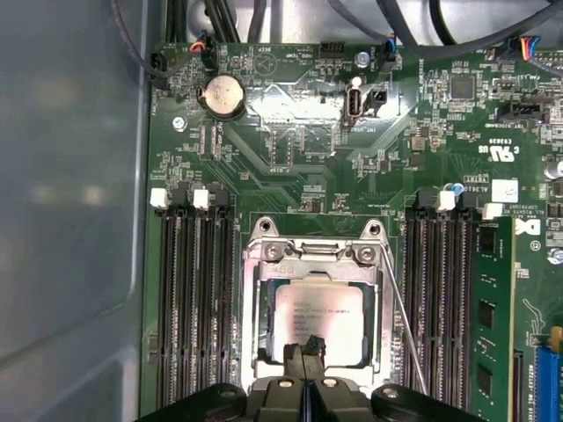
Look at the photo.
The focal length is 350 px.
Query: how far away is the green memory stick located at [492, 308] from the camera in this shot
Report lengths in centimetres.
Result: ~15.6 centimetres
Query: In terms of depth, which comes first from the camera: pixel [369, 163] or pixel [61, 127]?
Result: pixel [61, 127]
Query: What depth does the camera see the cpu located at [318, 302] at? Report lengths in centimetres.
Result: ~17.1 centimetres
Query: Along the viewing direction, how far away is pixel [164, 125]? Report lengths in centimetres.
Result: ~18.4 centimetres
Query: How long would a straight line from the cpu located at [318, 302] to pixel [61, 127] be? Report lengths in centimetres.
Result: ~13.0 centimetres
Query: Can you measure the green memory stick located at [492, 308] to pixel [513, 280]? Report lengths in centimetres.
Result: ~1.8 centimetres
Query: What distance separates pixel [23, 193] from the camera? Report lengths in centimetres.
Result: ~10.3 centimetres
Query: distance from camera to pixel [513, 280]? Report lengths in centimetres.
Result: ~14.5 centimetres
